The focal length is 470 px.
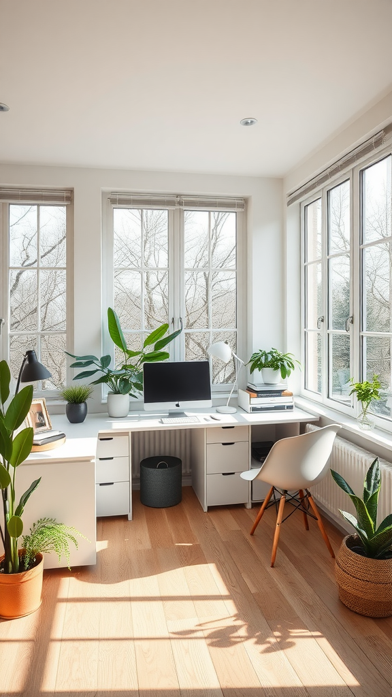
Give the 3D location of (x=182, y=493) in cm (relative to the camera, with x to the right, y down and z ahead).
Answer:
(-12, 121, 389)

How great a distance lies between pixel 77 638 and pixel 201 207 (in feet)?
10.7

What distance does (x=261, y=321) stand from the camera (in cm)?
409

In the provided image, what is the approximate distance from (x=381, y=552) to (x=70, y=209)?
3.33 metres

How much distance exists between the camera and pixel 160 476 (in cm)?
360

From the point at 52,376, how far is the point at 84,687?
247cm

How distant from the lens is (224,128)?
305 cm

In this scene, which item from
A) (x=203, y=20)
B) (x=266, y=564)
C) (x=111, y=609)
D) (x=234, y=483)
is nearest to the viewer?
(x=203, y=20)

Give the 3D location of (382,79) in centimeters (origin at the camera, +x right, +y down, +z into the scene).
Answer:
(97, -141, 244)

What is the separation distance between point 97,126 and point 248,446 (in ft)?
8.15

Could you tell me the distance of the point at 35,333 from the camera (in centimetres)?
387

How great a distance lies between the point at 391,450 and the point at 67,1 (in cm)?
258

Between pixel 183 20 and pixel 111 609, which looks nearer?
pixel 183 20

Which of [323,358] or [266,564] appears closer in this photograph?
[266,564]

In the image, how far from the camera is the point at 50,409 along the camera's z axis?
380 centimetres

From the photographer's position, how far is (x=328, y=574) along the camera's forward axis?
2609 mm

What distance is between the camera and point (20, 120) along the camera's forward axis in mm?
2936

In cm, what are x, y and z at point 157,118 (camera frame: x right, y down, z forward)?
(-24, -143, 290)

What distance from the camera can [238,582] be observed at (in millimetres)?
2549

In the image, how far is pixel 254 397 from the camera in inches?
146

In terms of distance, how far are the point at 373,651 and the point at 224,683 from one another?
66 centimetres

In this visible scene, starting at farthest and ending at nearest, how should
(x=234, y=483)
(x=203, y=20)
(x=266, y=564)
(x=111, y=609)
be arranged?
(x=234, y=483)
(x=266, y=564)
(x=111, y=609)
(x=203, y=20)

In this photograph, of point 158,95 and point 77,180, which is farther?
point 77,180
